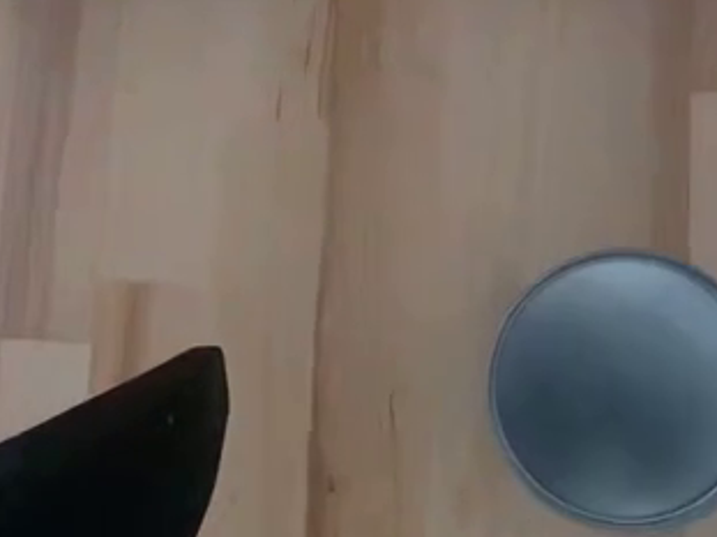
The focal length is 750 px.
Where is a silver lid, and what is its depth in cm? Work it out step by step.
Location: (625, 346)
Edge pixels: (608, 525), (636, 252)
Apparent size = √((636 - 608)² + (525 - 252)²) = 274 px
Actual size ≈ 6.5 cm
Depth = focal length × actual size / apparent size = 750 × 6.5 / 274 = 17.8 cm
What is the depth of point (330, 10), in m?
0.30
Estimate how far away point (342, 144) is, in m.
0.29
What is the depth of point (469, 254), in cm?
28.4
